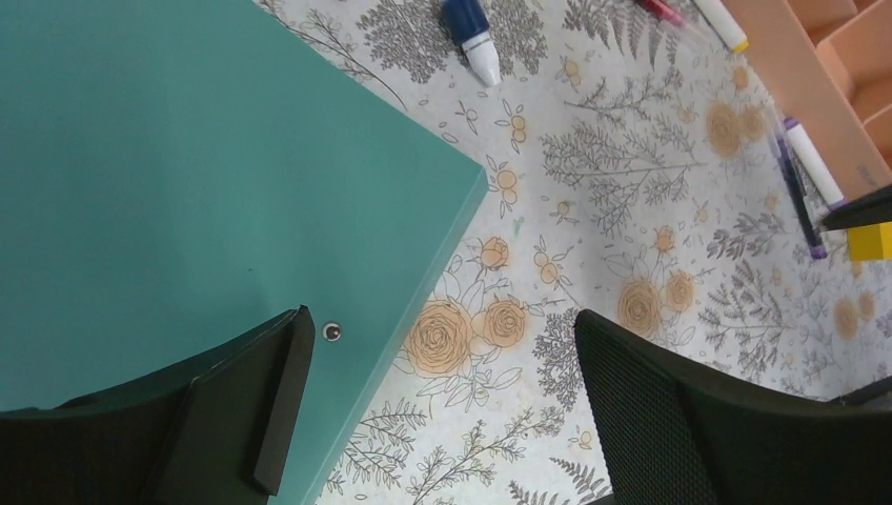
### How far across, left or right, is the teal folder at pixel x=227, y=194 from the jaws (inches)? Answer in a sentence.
The lateral move that lines the hand up with the teal folder at pixel x=227, y=194 is 3.6 inches to the left.

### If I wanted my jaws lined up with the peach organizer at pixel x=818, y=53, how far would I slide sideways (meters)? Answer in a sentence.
Laterally, the peach organizer at pixel x=818, y=53 lies away from the gripper tips by 0.288 meters to the right.

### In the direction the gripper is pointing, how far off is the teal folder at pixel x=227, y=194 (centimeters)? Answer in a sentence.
To be level with the teal folder at pixel x=227, y=194, the gripper must still advance 6.3 centimeters.

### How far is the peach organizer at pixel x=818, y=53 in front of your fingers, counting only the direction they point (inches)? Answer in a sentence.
The remaining forward travel before the fingers are even with the peach organizer at pixel x=818, y=53 is 10.3 inches.

